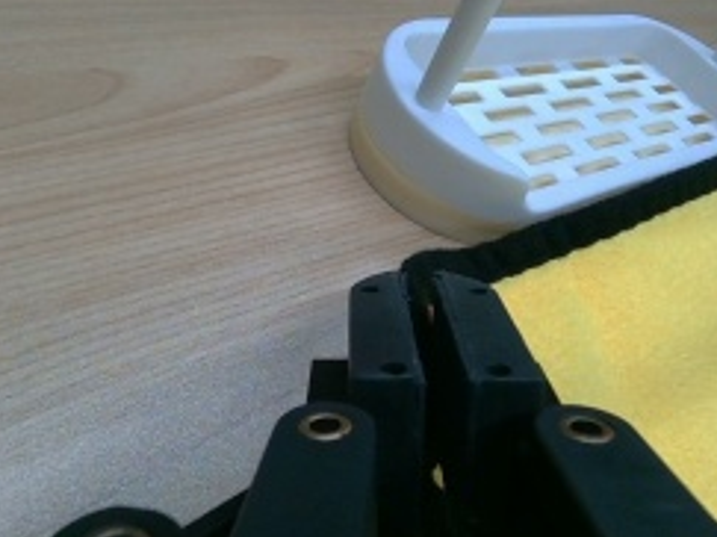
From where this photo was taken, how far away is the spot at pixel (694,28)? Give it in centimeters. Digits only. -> 33.8
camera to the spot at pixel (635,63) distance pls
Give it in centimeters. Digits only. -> 25.4
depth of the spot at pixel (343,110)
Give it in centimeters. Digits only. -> 19.0
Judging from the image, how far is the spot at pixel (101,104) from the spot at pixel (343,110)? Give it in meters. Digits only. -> 0.067
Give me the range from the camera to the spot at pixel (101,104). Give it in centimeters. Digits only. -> 15.8
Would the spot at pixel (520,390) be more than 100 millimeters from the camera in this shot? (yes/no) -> No
